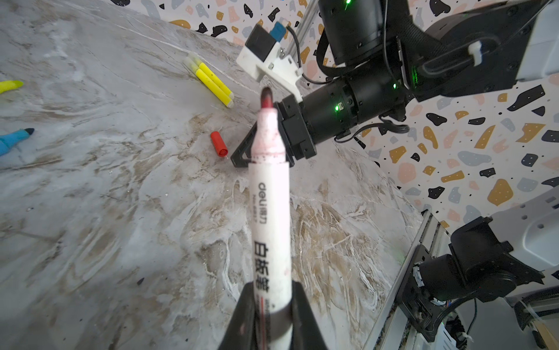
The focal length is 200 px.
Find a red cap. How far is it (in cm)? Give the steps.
Location: (220, 146)
Edges: (213, 131), (224, 156)
Size in pixels = sqrt((224 - 213)**2 + (156 - 131)**2) = 27 px
True size ~ 4.2 cm
Depth = focal length * true size / size in pixels = 200 * 4.2 / 27 = 31.1 cm
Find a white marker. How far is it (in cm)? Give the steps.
Location: (268, 166)
Edges: (252, 219), (290, 218)
Size in pixels = sqrt((290 - 252)**2 + (219 - 218)**2) = 38 px
True size ~ 1.3 cm
Depth = focal length * true size / size in pixels = 200 * 1.3 / 38 = 6.8 cm
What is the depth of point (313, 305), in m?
0.244
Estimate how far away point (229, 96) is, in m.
0.399
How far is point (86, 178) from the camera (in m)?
0.199
